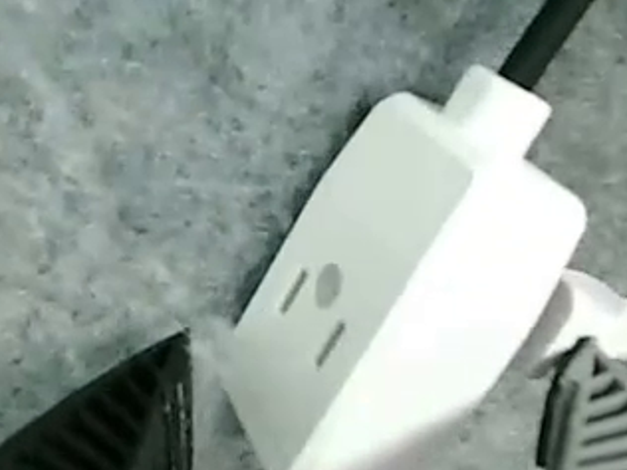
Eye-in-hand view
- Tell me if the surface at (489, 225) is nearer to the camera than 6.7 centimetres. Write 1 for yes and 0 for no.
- 0
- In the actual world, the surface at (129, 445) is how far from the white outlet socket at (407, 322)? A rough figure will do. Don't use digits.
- Four centimetres
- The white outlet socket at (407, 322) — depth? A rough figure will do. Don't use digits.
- Ten centimetres
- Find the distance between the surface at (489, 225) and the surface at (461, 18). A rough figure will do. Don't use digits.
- Three centimetres
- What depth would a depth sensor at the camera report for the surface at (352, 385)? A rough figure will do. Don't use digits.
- Ten centimetres
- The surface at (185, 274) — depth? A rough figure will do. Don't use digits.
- Twelve centimetres
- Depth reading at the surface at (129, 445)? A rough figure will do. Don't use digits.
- Eleven centimetres
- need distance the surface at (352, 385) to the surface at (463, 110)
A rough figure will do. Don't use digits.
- Three centimetres
